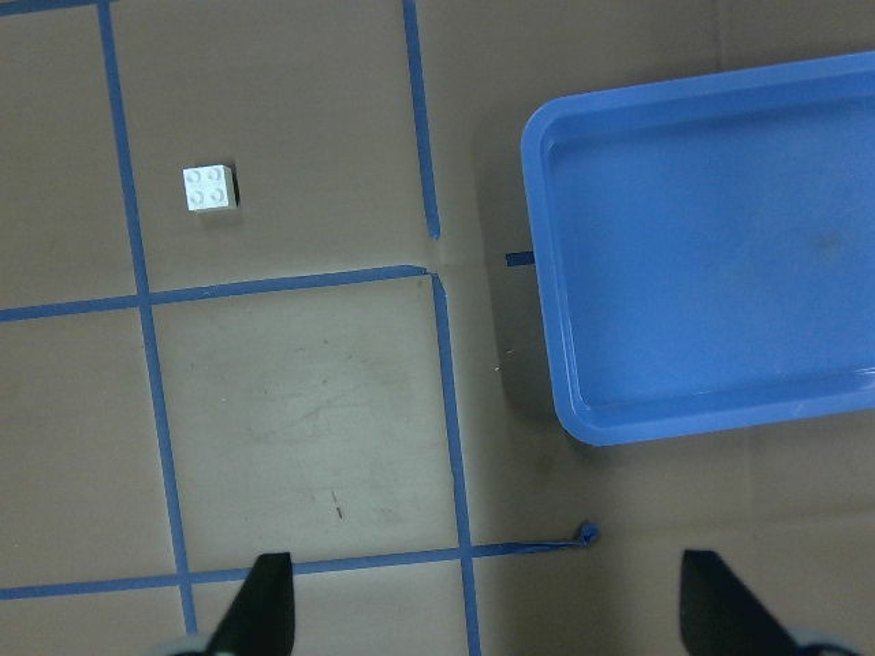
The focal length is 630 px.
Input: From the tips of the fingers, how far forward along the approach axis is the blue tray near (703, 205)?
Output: 0.362 meters ahead.
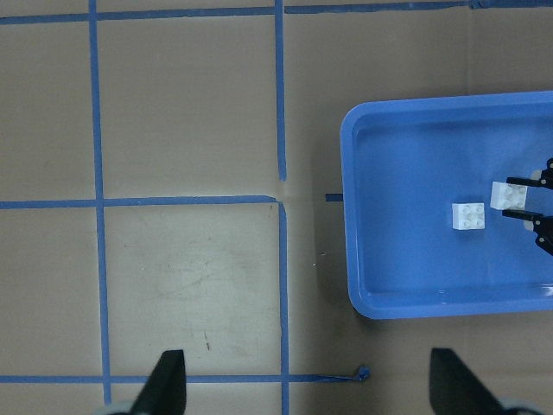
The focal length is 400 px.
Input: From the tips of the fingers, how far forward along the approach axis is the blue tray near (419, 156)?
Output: 0.370 meters ahead.
